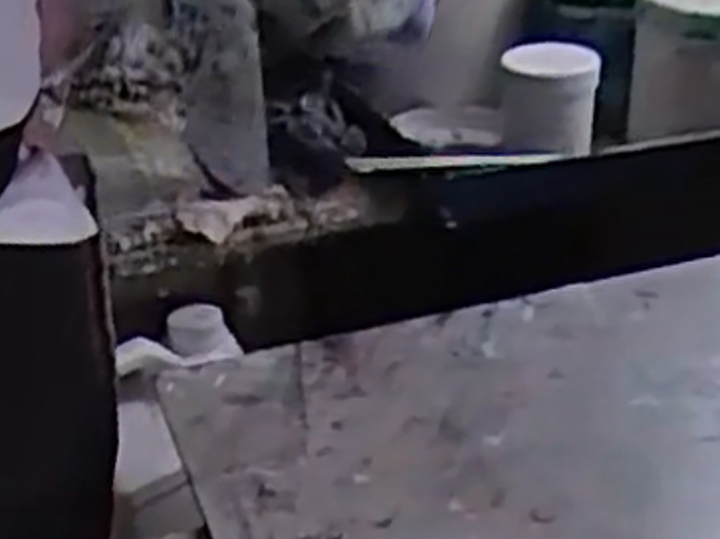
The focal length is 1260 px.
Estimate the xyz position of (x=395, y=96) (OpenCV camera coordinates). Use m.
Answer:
(0.033, -0.162, 1.192)

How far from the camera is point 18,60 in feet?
1.96

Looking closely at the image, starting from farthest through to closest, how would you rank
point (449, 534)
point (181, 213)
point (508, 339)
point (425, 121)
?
point (425, 121) > point (181, 213) > point (508, 339) > point (449, 534)

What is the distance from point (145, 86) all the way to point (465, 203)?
0.40m

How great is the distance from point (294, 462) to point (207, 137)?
0.44 metres

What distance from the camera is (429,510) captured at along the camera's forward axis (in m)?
0.65

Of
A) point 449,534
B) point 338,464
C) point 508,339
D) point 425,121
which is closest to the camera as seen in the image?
point 449,534

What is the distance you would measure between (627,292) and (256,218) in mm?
316

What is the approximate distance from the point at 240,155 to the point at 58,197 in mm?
413

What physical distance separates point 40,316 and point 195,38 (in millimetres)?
447

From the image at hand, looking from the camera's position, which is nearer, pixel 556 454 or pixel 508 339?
pixel 556 454

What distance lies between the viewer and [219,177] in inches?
40.83

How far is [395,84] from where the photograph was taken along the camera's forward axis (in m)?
1.18

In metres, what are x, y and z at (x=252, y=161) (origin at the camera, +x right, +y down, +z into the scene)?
(-0.086, -0.086, 1.008)

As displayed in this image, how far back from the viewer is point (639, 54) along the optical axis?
3.495 feet

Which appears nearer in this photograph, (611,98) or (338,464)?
(338,464)

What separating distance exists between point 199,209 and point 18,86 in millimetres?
412

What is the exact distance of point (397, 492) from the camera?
2.186ft

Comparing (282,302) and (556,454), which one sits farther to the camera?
(282,302)

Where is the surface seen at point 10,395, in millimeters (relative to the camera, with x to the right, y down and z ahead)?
(-171, 62, 607)

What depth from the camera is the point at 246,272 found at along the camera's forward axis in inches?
41.72

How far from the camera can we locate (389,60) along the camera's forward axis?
1.17 meters

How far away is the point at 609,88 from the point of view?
3.571 ft
